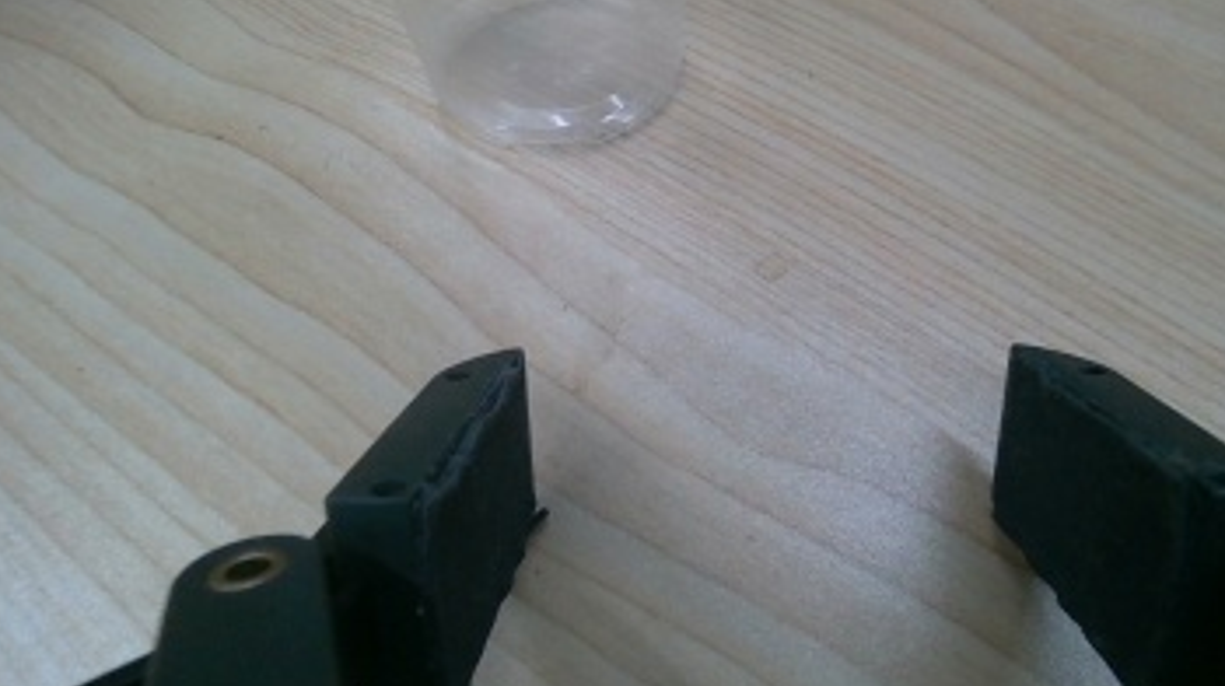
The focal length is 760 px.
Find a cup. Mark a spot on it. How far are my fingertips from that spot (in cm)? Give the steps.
Where the fingertips would meet: pixel (758, 401), depth ≈ 11.2 cm
Cup: pixel (537, 1), depth ≈ 12.2 cm
Forward = object depth − fingertip depth = 12.2 − 11.2 = 1.0 cm
Right of the fingertips ≈ -3.5 cm
Down from the fingertips ≈ -6.3 cm
Straight-line distance = √(forward² + right² + down²) = √(1.0² + (-3.5)² + (-6.3)²) = 7.3 cm
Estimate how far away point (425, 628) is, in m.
0.063
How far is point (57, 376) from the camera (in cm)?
11.7
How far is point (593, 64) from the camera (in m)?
0.132
